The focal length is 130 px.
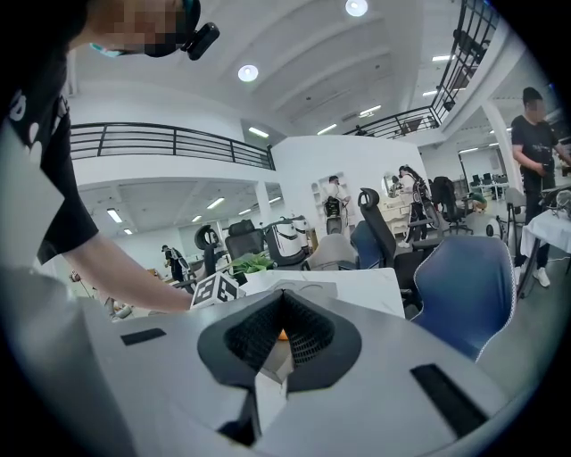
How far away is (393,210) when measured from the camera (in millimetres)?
2543

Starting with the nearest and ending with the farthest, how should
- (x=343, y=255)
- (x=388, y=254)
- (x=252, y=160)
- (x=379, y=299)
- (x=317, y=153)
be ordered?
(x=379, y=299) → (x=388, y=254) → (x=343, y=255) → (x=317, y=153) → (x=252, y=160)

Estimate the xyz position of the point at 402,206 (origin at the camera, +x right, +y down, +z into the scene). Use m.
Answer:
(2.561, -0.425, 2.394)

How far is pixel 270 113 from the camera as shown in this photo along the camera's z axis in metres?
4.645

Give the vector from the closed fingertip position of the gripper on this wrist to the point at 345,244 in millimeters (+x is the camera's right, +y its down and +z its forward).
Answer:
(565, 118, 1088)

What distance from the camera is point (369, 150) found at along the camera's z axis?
8.830 feet

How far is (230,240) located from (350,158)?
3246 mm

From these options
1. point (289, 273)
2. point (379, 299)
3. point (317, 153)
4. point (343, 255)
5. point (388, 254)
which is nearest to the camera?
point (379, 299)

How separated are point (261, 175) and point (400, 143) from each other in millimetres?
3735

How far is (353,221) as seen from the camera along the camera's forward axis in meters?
3.096

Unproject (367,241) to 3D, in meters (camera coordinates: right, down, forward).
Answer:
(0.910, 0.174, 1.374)

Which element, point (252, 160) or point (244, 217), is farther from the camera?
point (244, 217)

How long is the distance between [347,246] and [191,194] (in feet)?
14.107

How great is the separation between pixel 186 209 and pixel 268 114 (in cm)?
498.7

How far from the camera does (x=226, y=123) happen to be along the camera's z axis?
329.4cm

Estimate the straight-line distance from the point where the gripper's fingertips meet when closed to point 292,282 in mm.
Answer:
430

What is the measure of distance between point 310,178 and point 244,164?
1838 millimetres

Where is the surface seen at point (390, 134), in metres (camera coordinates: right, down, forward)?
(3.767, -3.318, 3.567)

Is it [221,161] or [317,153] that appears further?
[317,153]

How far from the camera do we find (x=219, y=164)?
2.748 metres

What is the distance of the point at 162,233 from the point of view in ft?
16.025

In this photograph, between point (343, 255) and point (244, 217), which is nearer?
point (343, 255)

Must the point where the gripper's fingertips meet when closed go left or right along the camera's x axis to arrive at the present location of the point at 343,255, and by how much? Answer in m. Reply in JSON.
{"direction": "right", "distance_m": 0.542}

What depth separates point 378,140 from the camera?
2541 mm

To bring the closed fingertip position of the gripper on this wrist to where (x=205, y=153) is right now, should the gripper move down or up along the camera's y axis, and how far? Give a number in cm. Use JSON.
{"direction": "up", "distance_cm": 179.1}

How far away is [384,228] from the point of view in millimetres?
1006

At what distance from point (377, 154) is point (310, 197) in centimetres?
202.5
